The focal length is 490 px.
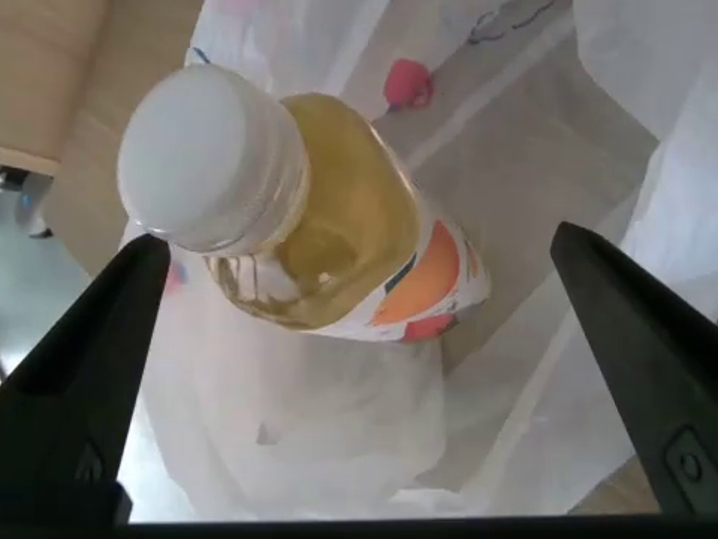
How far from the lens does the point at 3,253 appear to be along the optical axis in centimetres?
206.6

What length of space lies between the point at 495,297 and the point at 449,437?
6.4 centimetres

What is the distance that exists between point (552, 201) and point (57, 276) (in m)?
1.98

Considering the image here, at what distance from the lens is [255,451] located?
23.2 centimetres

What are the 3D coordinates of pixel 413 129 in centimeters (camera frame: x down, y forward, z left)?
(-7.0, 24.6, -2.7)

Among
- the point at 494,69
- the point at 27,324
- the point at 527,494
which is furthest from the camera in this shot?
the point at 27,324

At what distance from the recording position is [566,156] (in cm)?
20.6

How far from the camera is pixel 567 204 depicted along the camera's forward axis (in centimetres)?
20.5

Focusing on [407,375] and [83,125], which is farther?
[83,125]

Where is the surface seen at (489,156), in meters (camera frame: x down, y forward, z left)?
(-0.051, 0.226, -0.059)

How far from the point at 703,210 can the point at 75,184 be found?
49.8 centimetres

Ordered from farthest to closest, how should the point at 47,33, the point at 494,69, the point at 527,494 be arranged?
the point at 47,33
the point at 494,69
the point at 527,494

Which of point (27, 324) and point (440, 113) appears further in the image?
point (27, 324)

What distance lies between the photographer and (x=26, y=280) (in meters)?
1.90

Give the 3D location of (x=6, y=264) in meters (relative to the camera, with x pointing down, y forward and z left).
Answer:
(-0.023, 2.029, 1.560)

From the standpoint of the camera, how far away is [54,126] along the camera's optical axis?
0.49 meters

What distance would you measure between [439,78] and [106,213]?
322 mm

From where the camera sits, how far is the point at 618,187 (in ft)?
0.64

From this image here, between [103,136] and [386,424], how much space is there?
387mm

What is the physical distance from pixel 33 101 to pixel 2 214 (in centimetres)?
213.3

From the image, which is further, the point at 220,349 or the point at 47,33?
the point at 47,33

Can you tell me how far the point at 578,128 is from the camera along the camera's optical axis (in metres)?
0.20

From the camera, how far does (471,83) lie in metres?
0.23
